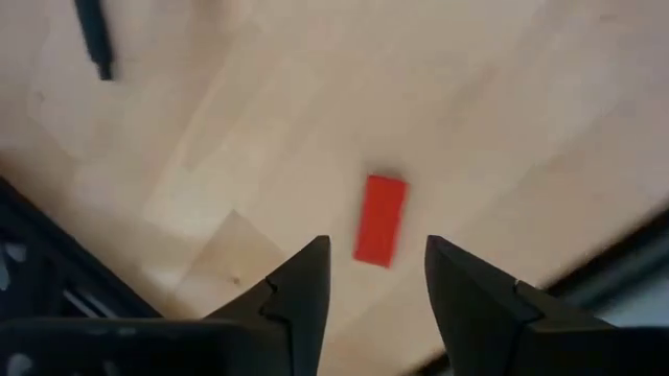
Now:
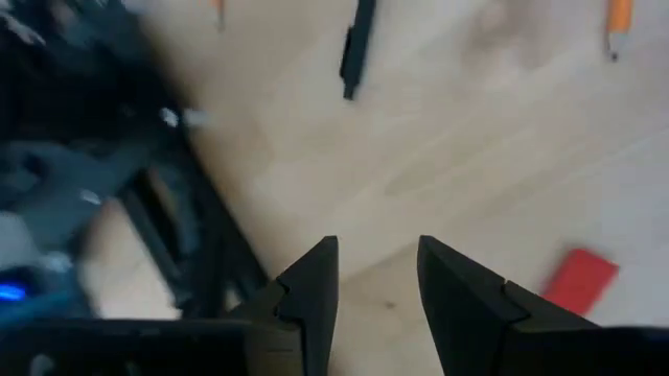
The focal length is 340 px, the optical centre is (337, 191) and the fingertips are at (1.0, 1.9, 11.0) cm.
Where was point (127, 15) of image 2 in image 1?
out of view
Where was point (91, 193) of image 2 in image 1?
out of view
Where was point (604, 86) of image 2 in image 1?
out of view
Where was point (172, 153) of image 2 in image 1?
out of view
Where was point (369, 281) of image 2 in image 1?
[212, 258]
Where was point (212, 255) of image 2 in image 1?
[38, 271]
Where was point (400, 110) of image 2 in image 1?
[163, 76]
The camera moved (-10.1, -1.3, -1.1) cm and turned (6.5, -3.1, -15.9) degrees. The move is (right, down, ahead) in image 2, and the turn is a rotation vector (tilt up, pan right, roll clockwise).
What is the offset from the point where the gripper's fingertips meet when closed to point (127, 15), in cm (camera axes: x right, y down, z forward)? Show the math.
Match in image 1: out of view, so can't triangulate
Estimated depth ≈ 24.6 cm
Right of the camera ≈ -15.5 cm
Down from the camera ≈ -13.0 cm
Offset = (right, down, depth) - fingertips = (-15.5, -13.0, 24.6) - (1.0, 1.9, 11.0) = (-16.5, -14.9, 13.6) cm
Would closing now pinch that exact spot? no
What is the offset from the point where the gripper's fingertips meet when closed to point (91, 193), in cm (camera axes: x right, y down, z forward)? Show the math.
Match in image 1: out of view, so can't triangulate
Estimated depth ≈ 26.4 cm
Right of the camera ≈ -19.4 cm
Down from the camera ≈ 0.2 cm
Offset = (right, down, depth) - fingertips = (-19.4, 0.2, 26.4) - (1.0, 1.9, 11.0) = (-20.4, -1.7, 15.4) cm
Would closing now pinch that exact spot? no
